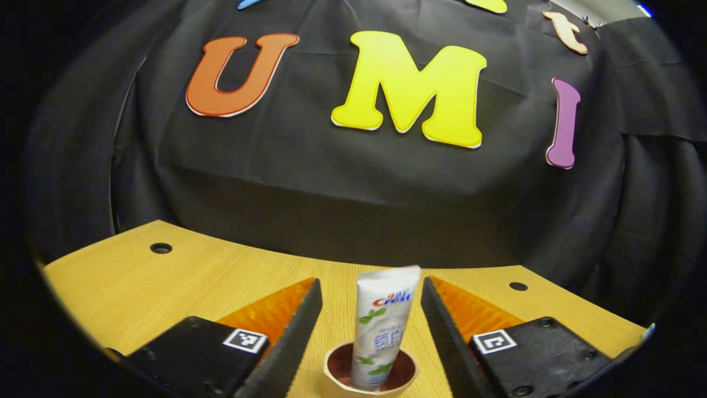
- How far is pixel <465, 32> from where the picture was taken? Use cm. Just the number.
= 42.9
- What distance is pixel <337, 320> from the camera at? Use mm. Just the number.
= 307
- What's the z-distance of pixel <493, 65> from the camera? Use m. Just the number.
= 0.434
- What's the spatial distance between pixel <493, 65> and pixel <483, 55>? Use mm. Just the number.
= 41
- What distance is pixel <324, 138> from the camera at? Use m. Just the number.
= 0.468
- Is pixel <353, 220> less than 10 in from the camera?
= No
